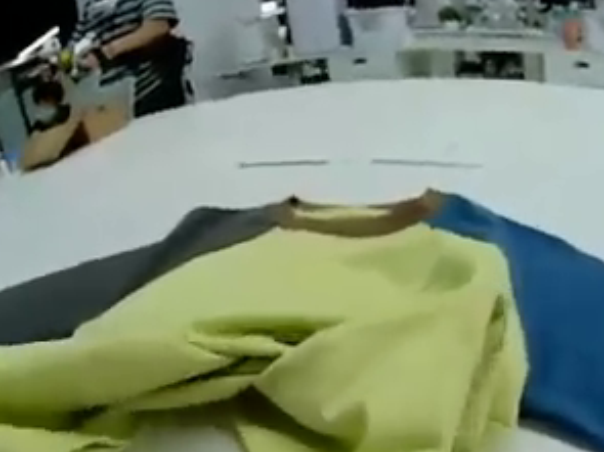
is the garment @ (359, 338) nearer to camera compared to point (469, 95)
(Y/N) Y
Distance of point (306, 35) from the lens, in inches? About 94.7 in.
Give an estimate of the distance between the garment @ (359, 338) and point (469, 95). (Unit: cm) ~73.8 cm
